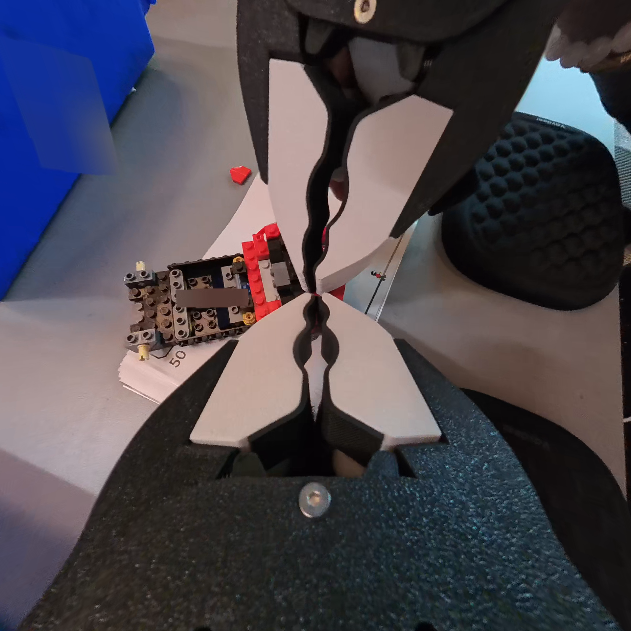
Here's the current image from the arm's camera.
Camera-to-pixel [564, 519] range? Write numbers in words.
one hundred twenty-seven millimetres
the depth at pixel [56, 432]? Write numbers in words.
one hundred forty-six millimetres
Need depth of pixel [450, 26] from the camera. Write numbers in words.
sixty-three millimetres
What's nearer the camera in this picture, pixel [246, 42] or pixel [225, 65]?
pixel [246, 42]
Under 60 millimetres from the camera, pixel [341, 306]? Yes or no?
no
Could you estimate how far pixel [324, 98] is from the camera? Write numbers in words.
eighty-seven millimetres
